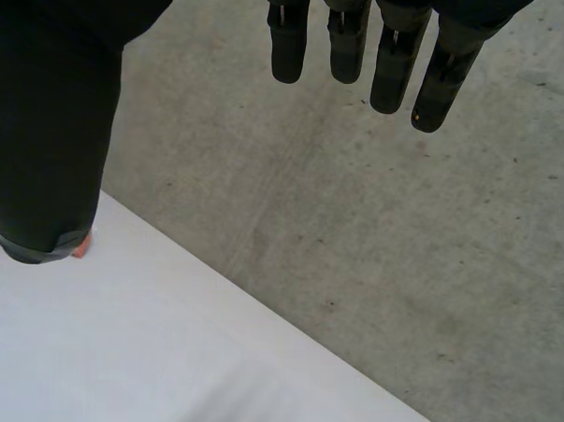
- How far apart are point (327, 172) and point (67, 299) in real space, point to point, in millimetres?
- about 462mm
- What's the camera depth reading for point (335, 349), in millimetres?
- about 684mm
- Which object, point (123, 168) or point (60, 400), has more distance to the camera?
- point (123, 168)
